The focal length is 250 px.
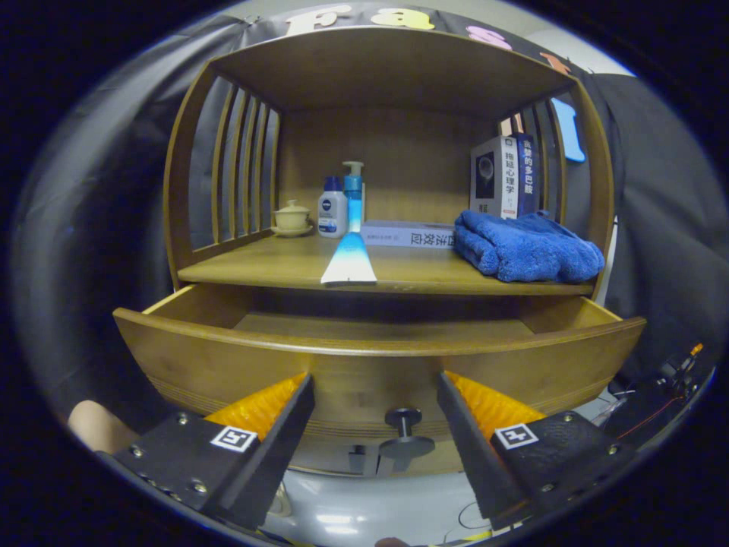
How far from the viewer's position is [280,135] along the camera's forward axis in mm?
496

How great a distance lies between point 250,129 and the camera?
36.2cm

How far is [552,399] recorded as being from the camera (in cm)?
14.4

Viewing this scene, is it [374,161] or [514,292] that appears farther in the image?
[374,161]

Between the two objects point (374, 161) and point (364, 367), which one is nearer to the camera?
point (364, 367)

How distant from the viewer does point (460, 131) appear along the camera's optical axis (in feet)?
1.558

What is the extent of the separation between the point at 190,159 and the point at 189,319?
0.234m

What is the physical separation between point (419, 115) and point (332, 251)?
45.0 cm

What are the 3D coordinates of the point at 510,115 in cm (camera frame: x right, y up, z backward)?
(32.1, 42.3, -37.7)

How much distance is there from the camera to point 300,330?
1.150ft

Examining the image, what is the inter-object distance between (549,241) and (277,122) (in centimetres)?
62.0

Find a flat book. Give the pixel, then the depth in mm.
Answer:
(408, 233), 397 mm

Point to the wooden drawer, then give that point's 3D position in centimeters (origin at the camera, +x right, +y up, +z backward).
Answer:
(373, 368), at (0.5, -6.4, -13.5)

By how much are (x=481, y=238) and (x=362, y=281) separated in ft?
0.495

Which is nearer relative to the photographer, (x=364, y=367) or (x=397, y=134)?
(x=364, y=367)

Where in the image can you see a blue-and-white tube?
(349,260)

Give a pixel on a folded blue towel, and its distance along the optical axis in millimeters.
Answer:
(525,245), 216 millimeters

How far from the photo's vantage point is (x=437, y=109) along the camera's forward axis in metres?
0.451

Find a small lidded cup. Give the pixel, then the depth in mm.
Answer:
(292, 217), 465 mm

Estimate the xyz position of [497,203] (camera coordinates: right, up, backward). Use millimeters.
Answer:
(233, 145, -381)

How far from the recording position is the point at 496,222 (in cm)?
27.8

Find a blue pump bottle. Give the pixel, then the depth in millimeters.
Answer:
(353, 194), 468 millimeters

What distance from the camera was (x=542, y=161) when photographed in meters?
0.306
